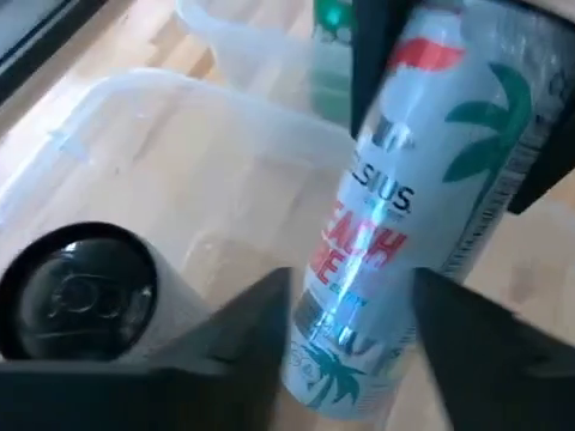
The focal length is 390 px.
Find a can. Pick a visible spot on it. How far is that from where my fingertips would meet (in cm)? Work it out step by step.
Where the fingertips would meet: at (358, 286), depth ≈ 11.0 cm
Can: at (491, 60), depth ≈ 9.7 cm
Ahead = object depth - fingertip depth = 9.7 - 11.0 = -1.3 cm
Right of the fingertips ≈ 3.3 cm
Down from the fingertips ≈ -5.9 cm
Total distance = √(ahead² + right² + down²) = √((-1.3)² + 3.3² + (-5.9)²) = 6.9 cm
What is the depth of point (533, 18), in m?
0.094
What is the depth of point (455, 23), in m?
0.099
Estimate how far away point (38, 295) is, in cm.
13.4
